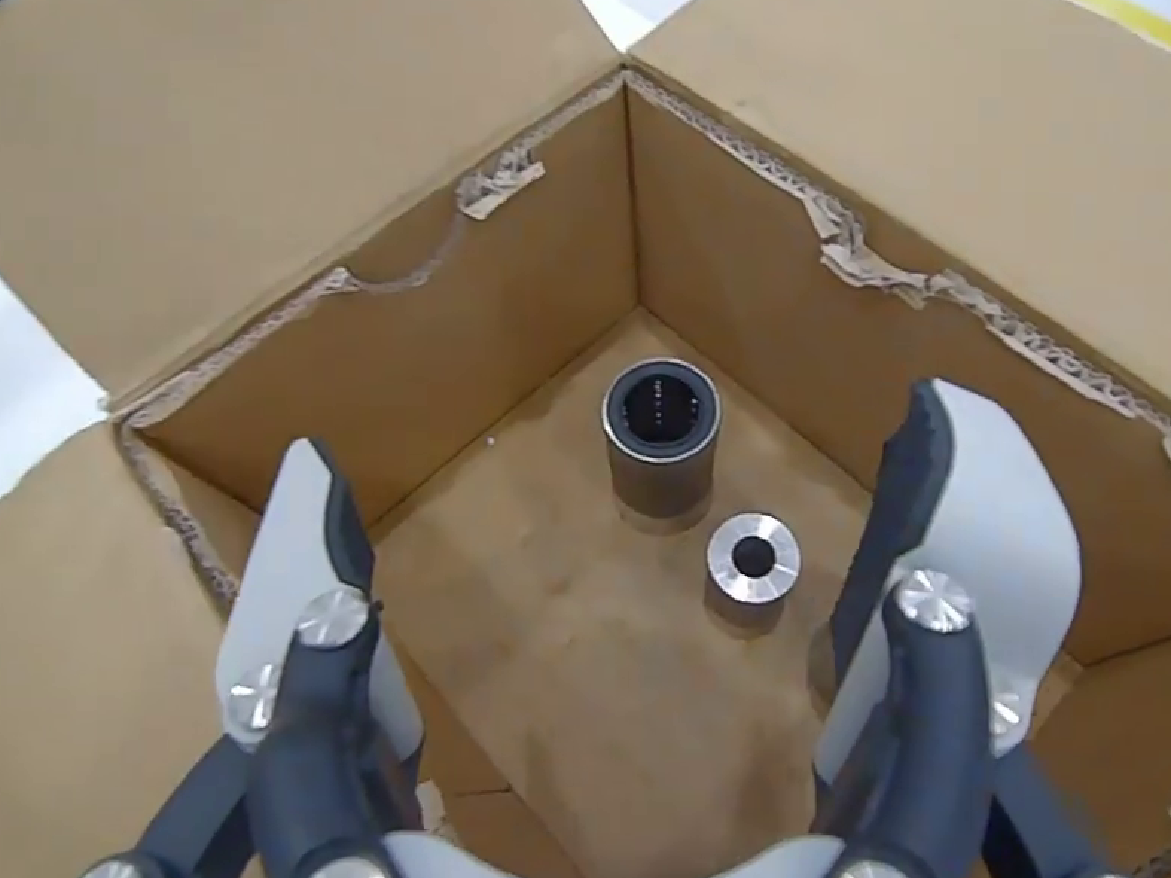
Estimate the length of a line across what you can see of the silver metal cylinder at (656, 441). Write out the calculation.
Actual size ≈ 4.6 cm
Endpoints: (606, 441), (716, 441)
Apparent size = 716 − 606 = 110 px
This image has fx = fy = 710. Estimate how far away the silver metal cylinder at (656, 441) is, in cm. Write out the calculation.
Distance = focal length × actual size ÷ apparent size = 710 × 4.6 ÷ 110 = 29.7 cm
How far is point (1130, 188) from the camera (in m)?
0.225
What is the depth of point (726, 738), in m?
0.306
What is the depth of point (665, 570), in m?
0.342
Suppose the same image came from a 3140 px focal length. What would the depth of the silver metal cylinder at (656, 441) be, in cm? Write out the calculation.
Distance = focal length × actual size ÷ apparent size = 3140 × 4.6 ÷ 110 = 131.3 cm
